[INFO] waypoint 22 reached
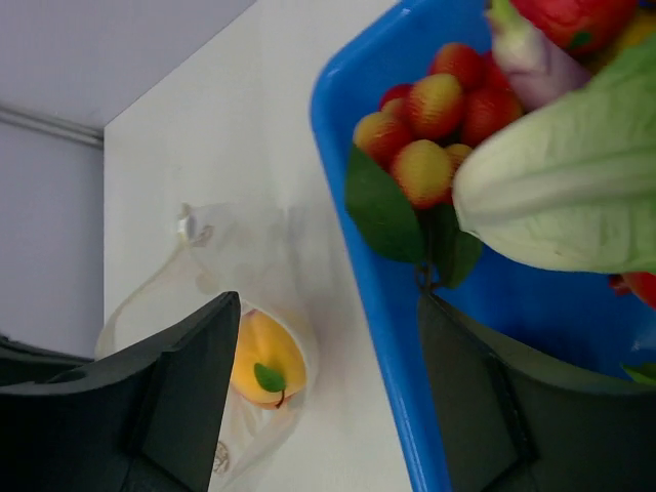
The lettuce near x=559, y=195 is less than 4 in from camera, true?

Nope.

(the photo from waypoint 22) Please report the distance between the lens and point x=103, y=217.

Point x=103, y=217 sits about 32.6 in away.

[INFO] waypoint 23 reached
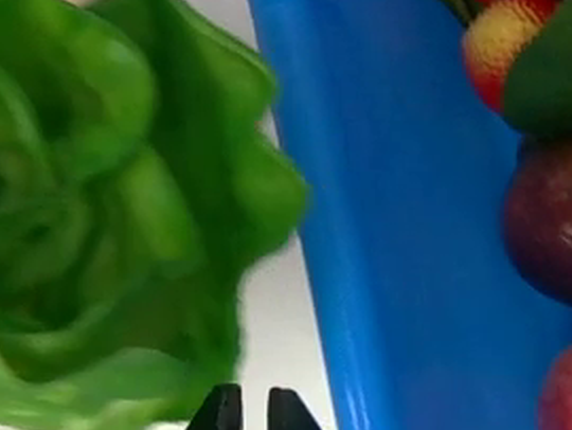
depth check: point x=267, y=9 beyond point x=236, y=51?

Yep.

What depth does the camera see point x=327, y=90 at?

About 9.3 in.

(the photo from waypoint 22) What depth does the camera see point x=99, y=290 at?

31.4 in or so.

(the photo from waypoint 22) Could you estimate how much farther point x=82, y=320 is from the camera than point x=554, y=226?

Around 22.5 in deeper.

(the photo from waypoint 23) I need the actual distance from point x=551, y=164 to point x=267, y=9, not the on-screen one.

3.9 in

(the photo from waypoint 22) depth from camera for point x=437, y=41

Approximately 11.6 in.

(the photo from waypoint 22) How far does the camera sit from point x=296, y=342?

It's 13.3 in away.

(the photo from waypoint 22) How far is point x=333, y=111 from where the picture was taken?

11.9 in.

